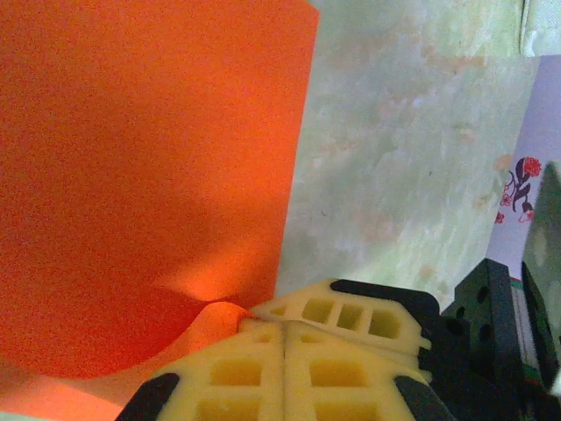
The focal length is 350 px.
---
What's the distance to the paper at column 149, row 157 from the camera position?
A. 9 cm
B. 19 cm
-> A. 9 cm
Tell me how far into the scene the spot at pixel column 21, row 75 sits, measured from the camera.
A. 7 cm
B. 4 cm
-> A. 7 cm
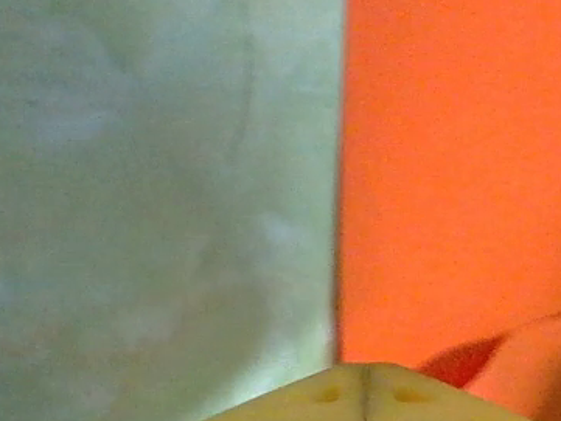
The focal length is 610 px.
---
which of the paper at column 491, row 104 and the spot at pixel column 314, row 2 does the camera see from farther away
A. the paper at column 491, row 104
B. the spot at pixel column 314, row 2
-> A. the paper at column 491, row 104
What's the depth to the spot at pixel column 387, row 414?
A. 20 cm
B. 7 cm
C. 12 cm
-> B. 7 cm
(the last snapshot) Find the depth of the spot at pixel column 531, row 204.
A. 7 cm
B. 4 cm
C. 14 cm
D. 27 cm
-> C. 14 cm
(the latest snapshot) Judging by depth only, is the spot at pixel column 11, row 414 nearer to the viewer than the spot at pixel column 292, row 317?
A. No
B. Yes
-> B. Yes
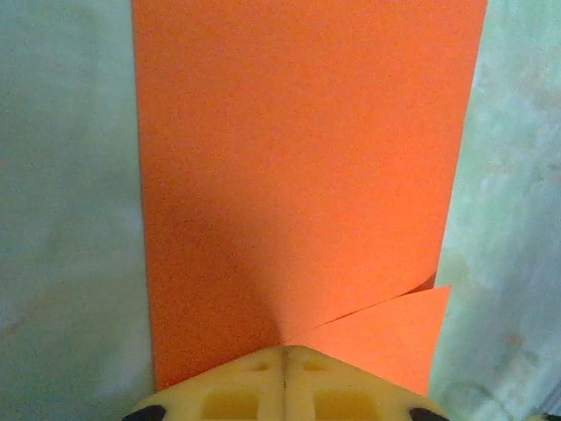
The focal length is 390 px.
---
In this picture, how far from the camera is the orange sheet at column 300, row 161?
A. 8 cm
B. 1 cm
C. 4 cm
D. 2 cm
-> A. 8 cm
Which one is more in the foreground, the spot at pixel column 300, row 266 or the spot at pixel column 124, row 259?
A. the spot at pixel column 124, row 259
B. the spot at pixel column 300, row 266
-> A. the spot at pixel column 124, row 259
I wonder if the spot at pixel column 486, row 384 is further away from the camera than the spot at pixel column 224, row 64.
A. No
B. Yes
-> B. Yes
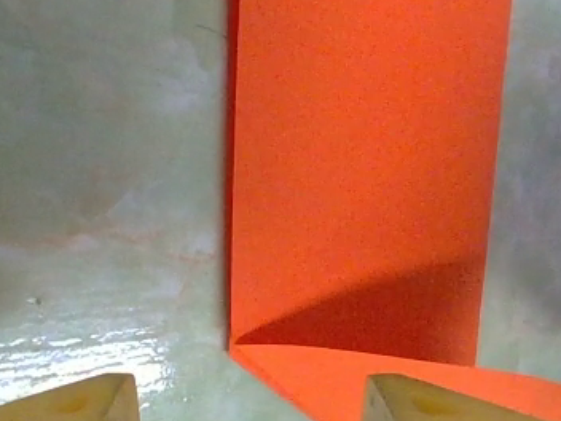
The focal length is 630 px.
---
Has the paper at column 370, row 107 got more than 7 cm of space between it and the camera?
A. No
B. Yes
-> B. Yes
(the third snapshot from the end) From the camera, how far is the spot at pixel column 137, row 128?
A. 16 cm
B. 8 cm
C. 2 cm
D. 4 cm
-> B. 8 cm
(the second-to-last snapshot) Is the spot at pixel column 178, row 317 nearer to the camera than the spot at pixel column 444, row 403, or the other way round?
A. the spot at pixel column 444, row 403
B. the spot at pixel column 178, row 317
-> B. the spot at pixel column 178, row 317
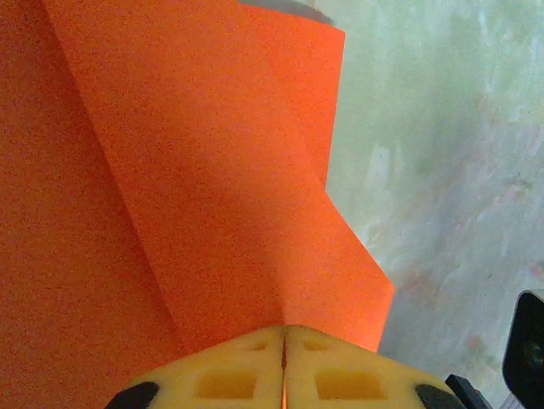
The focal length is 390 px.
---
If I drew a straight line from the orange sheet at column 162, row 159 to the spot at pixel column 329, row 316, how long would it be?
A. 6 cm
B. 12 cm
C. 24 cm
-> A. 6 cm
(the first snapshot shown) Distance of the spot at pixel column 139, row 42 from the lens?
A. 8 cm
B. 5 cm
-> A. 8 cm
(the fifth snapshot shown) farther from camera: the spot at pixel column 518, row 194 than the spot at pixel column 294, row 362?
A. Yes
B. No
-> A. Yes
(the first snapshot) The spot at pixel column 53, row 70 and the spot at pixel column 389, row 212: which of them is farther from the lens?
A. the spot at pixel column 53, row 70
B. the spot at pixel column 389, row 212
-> B. the spot at pixel column 389, row 212
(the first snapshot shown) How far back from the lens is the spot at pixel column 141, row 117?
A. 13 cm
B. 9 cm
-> B. 9 cm
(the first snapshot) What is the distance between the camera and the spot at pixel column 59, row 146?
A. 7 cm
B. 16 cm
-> A. 7 cm
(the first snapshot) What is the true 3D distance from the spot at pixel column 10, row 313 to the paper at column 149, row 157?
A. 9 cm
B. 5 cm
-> B. 5 cm
